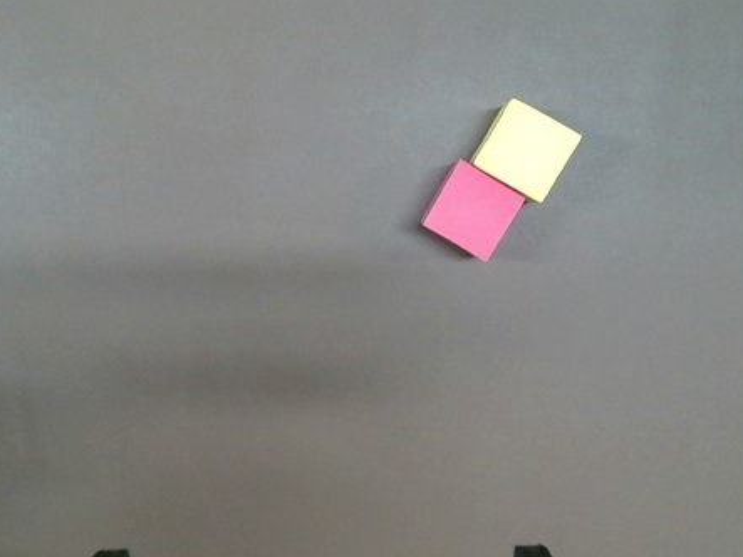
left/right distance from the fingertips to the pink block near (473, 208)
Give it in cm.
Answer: right: 9.8 cm
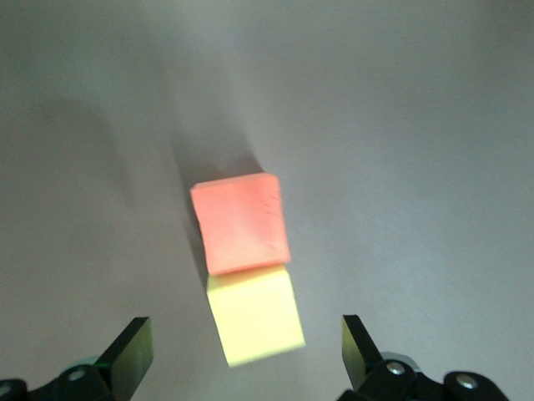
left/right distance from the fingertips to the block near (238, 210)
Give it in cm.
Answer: left: 1.0 cm
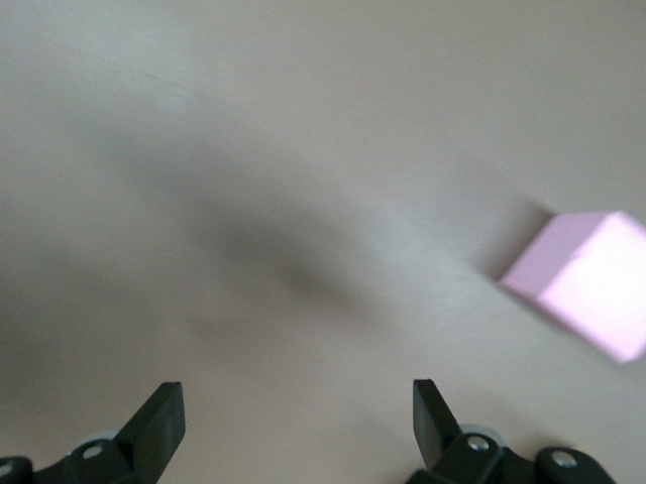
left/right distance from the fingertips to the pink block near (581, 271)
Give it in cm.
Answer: right: 15.7 cm
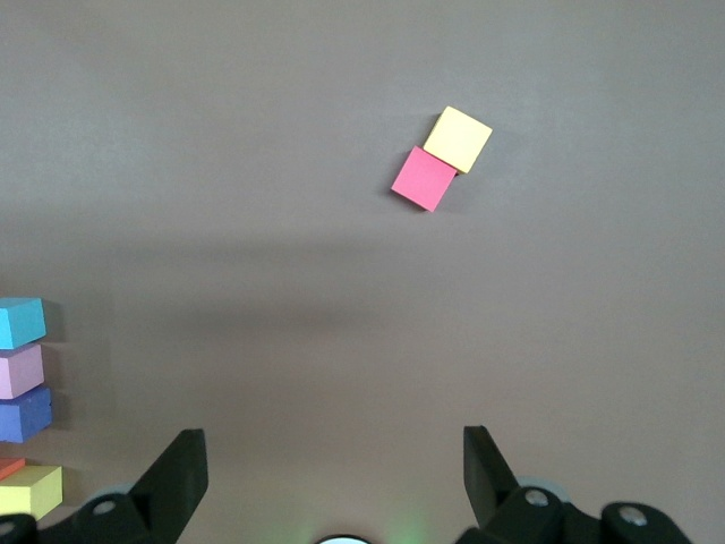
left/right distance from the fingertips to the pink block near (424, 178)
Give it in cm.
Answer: right: 8.7 cm
